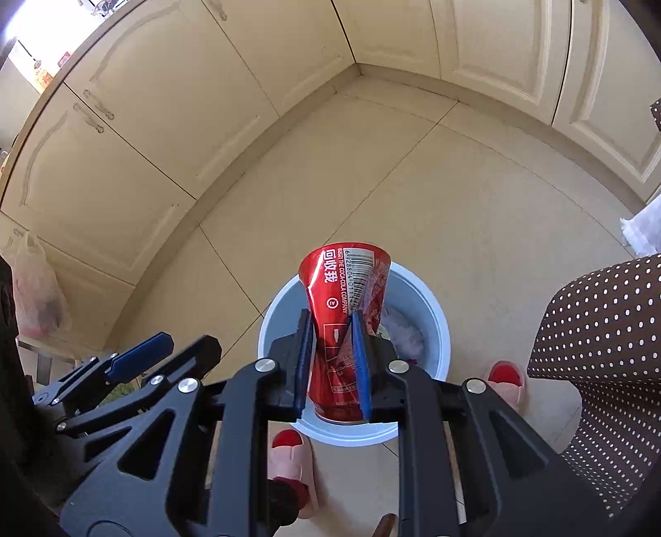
**Question:** From where this photo was taken, how far away is pixel (226, 235)? I need it in centimeters.
**Answer:** 76.6 cm

**Question:** How much farther than pixel (357, 298) is pixel (145, 247) from the camera? I need it in centimeters.
**Answer:** 61.2 cm

**Question:** Distance of pixel (386, 62) from the lens? I need it in centimeters.
**Answer:** 75.3 cm

**Question:** Depth estimate for pixel (448, 157), please. I need it in centimeters.
**Answer:** 62.5 cm

**Question:** Which is further into the scene, pixel (274, 323) or pixel (311, 111)?
**Answer:** pixel (311, 111)

**Question:** Say how far pixel (274, 323) is from pixel (145, 247). I need it in centimeters.
**Answer:** 72.3 cm

**Question:** Compute the norm of the vector from pixel (386, 62) to pixel (357, 298). I need it in centimeters.
**Answer:** 100.5 cm

